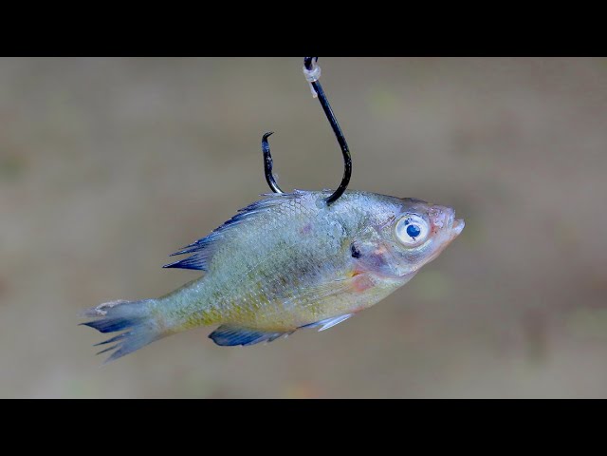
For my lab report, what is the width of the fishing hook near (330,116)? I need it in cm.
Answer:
2.0 centimetres
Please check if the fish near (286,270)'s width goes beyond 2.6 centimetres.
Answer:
Yep
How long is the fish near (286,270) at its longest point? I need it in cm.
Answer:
10.3 centimetres
